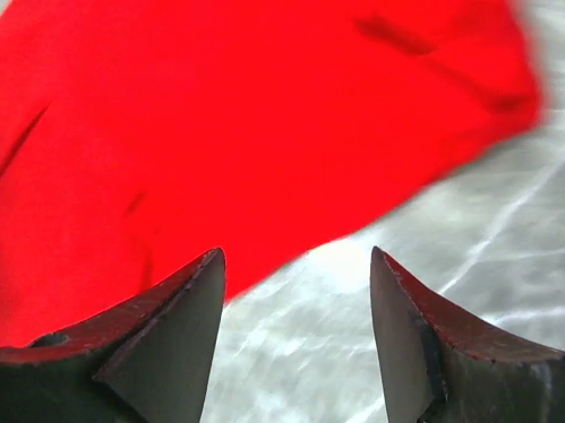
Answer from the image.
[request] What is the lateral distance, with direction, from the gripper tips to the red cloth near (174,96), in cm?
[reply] Left by 8.5 centimeters.
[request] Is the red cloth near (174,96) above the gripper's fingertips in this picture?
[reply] Yes.
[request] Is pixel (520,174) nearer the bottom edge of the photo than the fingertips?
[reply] No.
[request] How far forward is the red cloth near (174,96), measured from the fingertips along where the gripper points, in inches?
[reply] 6.2 inches.
